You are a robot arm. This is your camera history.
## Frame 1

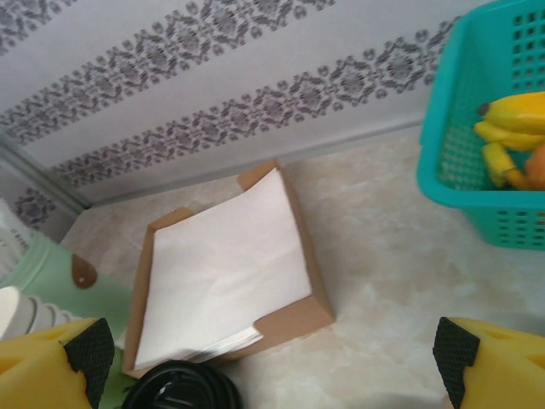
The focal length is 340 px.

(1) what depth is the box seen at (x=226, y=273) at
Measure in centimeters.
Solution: Maybe 37 centimetres.
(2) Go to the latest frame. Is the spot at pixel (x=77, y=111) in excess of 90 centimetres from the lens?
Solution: no
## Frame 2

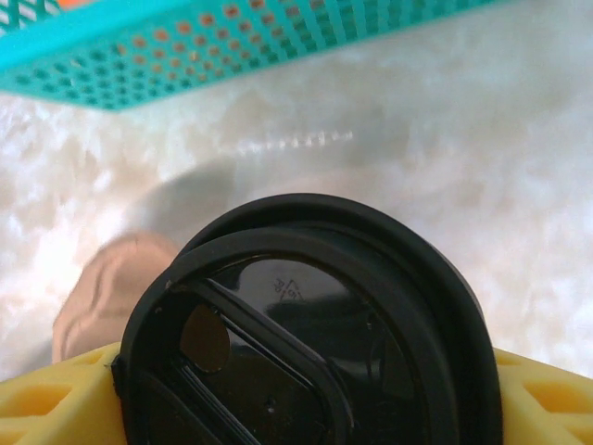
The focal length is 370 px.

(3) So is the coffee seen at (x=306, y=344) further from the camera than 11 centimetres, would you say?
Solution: no
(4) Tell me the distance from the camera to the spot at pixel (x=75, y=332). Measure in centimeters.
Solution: Looks like 18 centimetres.
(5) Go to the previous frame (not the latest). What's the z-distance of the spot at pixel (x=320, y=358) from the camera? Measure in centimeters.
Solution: Maybe 30 centimetres.
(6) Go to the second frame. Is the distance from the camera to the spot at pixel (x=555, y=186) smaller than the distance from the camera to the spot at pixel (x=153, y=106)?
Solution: yes
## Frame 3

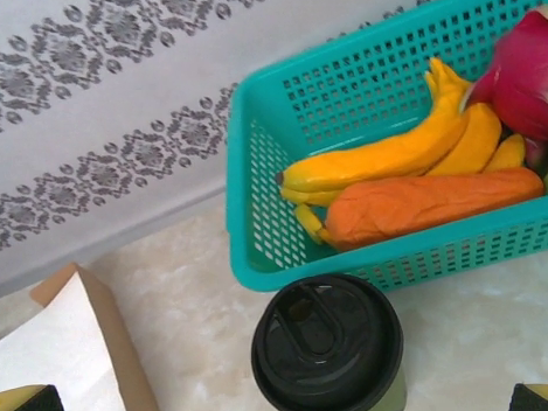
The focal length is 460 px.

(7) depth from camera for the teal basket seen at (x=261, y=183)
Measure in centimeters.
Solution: Roughly 41 centimetres from the viewpoint.
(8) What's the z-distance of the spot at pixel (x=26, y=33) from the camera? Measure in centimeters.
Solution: Depth: 42 centimetres.
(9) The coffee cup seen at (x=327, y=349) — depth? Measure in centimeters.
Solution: 24 centimetres, roughly.
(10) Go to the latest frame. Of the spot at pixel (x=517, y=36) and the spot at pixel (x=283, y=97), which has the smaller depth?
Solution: Looks like the spot at pixel (x=517, y=36).
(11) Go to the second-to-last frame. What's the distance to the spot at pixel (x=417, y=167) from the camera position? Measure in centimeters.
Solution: The depth is 19 centimetres.
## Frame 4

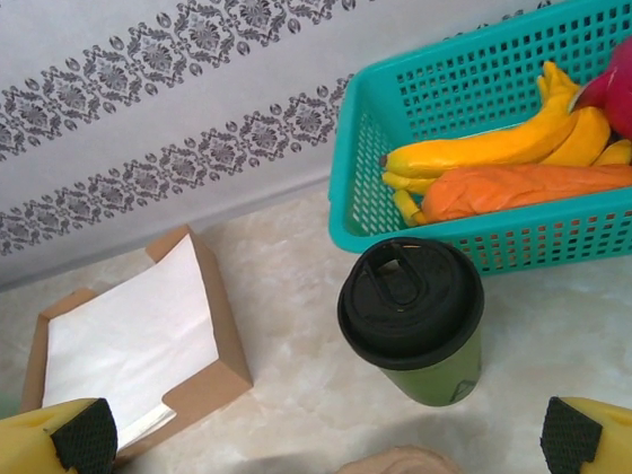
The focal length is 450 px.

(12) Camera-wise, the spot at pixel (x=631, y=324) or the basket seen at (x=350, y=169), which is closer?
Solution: It's the spot at pixel (x=631, y=324).
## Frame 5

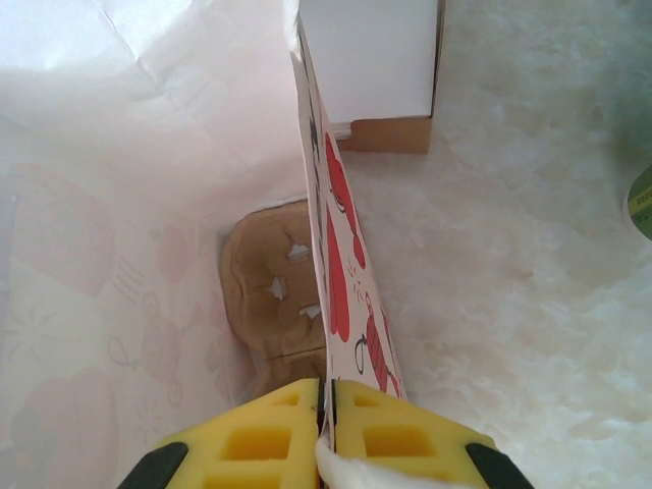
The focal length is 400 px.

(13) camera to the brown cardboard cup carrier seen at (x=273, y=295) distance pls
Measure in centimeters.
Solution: About 31 centimetres from the camera.
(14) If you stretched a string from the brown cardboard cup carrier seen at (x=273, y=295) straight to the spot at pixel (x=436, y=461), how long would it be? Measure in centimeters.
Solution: Roughly 25 centimetres in a straight line.
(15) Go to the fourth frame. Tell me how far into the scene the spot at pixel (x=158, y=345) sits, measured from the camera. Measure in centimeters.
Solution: Looks like 43 centimetres.
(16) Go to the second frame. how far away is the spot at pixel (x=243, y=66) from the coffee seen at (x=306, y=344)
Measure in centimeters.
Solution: It comes to 18 centimetres.
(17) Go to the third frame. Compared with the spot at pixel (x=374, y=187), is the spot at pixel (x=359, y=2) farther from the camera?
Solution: yes
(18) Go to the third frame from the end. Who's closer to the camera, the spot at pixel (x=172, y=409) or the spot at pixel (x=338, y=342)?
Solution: The spot at pixel (x=338, y=342) is in front.
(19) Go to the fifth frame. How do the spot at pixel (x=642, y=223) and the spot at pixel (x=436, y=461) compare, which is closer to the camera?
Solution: the spot at pixel (x=436, y=461)
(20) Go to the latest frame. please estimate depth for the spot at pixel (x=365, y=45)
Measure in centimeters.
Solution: Roughly 33 centimetres from the viewpoint.
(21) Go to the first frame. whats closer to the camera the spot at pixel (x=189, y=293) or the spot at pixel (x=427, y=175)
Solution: The spot at pixel (x=427, y=175) is the nearer one.
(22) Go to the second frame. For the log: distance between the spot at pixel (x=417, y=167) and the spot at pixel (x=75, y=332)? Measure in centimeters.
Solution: Close to 19 centimetres.
